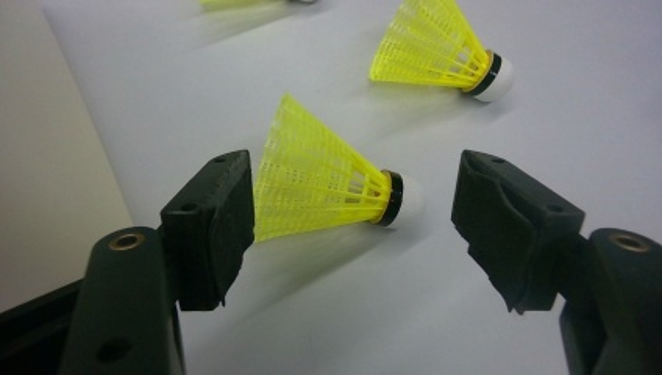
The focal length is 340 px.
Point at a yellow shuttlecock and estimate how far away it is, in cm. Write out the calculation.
Position in the image: (431, 52)
Endpoints: (386, 35), (500, 57)
Apparent span = sqrt((500 - 386)**2 + (57 - 35)**2) = 116 px
True span ~ 6.9 cm
Distance from the camera = focal length * true span / apparent span = 340 * 6.9 / 116 = 20.2 cm
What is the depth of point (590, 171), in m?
0.199
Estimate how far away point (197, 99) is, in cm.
19.7
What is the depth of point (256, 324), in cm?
15.0
